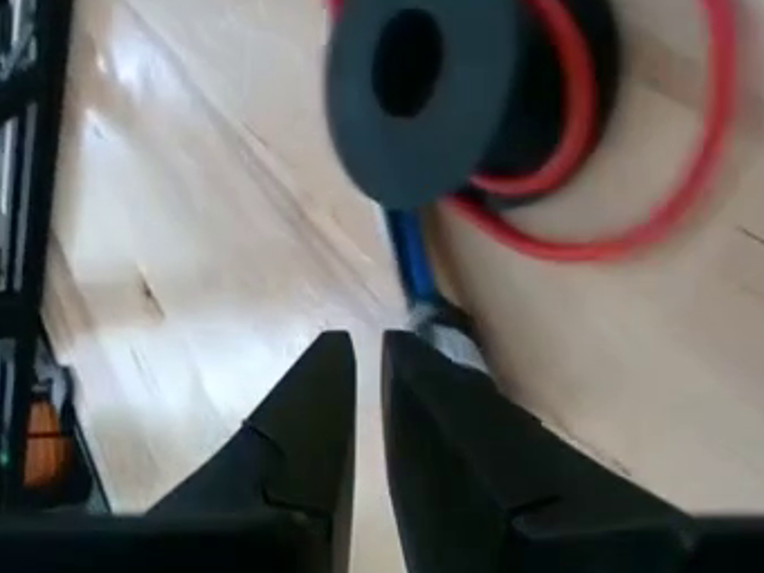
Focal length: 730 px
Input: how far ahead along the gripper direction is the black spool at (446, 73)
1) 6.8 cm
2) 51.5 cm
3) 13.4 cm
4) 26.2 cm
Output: 1) 6.8 cm
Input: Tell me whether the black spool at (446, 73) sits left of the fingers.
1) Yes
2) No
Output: 2) No
